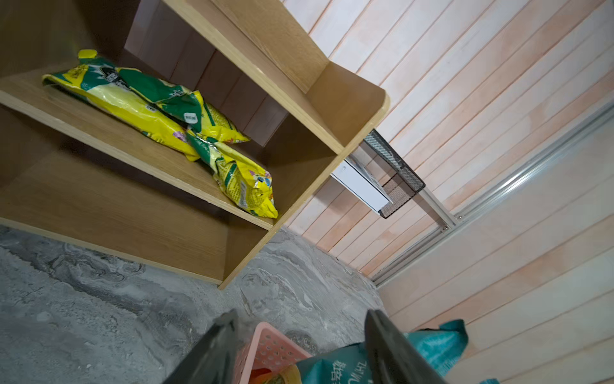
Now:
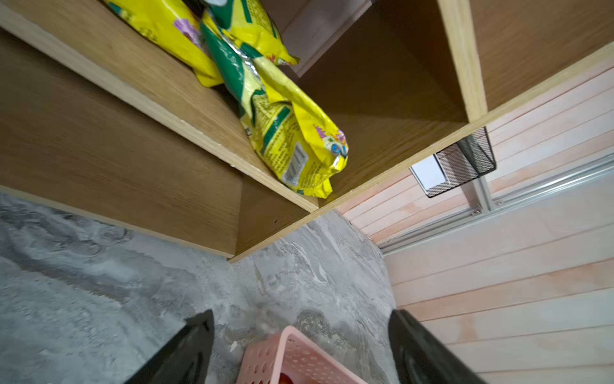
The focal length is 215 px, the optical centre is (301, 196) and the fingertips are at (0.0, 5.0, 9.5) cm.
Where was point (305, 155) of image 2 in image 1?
[245, 186]
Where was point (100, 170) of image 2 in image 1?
[125, 225]
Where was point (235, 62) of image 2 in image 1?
[204, 146]
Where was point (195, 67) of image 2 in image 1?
[185, 152]
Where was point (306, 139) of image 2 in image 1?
[244, 177]
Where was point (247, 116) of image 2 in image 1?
[215, 173]
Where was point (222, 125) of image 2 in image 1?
[201, 179]
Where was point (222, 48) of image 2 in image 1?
[197, 141]
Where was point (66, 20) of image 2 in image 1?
[124, 142]
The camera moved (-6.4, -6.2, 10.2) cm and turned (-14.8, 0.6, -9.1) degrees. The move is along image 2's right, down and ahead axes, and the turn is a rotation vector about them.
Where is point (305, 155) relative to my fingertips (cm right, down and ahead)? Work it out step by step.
In image 1: (245, 186)
Lens distortion: small
With the camera's turn undone = (245, 186) rotated by (14.8, -0.6, 9.1) degrees = (247, 119)
Shift in x = 247 − 305 = -58 px
Pixels from centre = 247 − 301 = -54 px
Depth = (focal length × move right − pixels from centre × move ahead) ÷ shift = (215 × (-6.4) − (-54) × 10.2) ÷ (-58) = (-1376 − (-550.8)) ÷ (-58) = -825.2 ÷ (-58) = 14.2 cm
Right of the camera ≈ 0.2 cm
Down from the camera ≈ -2.5 cm
Offset = (right, down, depth) − fingertips = (0.2, -2.5, 14.2) − (0.0, 5.0, 9.5) = (0.2, -7.5, 4.7) cm
Between the fingers? no
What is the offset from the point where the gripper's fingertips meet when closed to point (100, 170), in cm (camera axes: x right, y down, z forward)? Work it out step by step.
In image 1: (125, 225)
Lens distortion: small, but non-square pixels can throw off triangulation
Depth by eye ≈ 22.3 cm
Right of the camera = (x − centre x) × depth ÷ focal length = (100 − 301) × 22.3 ÷ 215 = -20.8 cm
Down from the camera = (y − centre y) × depth ÷ focal length = (170 − 196) × 22.3 ÷ 215 = -2.7 cm
Offset = (right, down, depth) − fingertips = (-20.8, -2.7, 22.3) − (0.0, 5.0, 9.5) = (-20.8, -7.7, 12.8) cm
Between the fingers? no
